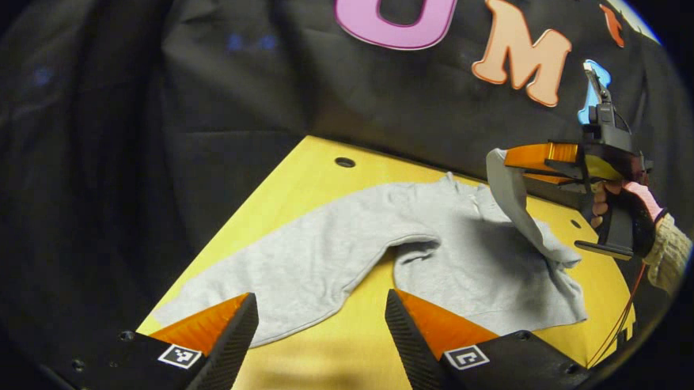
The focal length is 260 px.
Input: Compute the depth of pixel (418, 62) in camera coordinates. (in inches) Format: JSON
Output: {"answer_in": 20.9}
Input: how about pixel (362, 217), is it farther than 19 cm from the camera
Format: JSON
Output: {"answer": true}
